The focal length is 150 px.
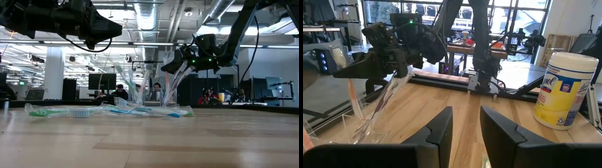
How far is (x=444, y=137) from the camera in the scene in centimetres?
6.6

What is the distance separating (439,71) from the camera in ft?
8.163

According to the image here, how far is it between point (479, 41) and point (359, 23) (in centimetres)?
465.5

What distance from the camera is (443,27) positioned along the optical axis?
17.04 inches

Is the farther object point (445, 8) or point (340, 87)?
point (340, 87)

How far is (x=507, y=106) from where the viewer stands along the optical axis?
21.70 inches

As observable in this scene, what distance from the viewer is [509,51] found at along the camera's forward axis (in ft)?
6.653

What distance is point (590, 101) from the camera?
507mm

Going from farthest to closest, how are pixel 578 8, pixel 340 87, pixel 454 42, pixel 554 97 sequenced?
pixel 578 8 > pixel 340 87 > pixel 454 42 > pixel 554 97

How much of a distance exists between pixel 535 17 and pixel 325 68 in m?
4.822

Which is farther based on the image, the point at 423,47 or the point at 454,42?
the point at 454,42

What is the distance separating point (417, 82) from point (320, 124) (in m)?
0.379

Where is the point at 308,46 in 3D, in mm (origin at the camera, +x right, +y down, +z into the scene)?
(-2650, -697, 2839)

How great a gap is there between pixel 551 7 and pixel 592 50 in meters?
3.954

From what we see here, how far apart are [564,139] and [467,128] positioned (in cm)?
26.1

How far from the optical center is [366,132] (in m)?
0.331

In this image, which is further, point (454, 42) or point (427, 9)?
point (427, 9)

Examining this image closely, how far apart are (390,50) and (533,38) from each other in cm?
177.1

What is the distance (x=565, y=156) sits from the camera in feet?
0.118

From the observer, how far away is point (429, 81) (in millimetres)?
699

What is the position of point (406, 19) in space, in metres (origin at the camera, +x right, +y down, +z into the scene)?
(-0.109, -0.152, 0.360)

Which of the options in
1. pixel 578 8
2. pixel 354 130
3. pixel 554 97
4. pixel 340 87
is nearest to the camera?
pixel 354 130

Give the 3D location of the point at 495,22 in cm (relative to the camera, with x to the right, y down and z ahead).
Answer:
(103.5, -147.3, 367.1)
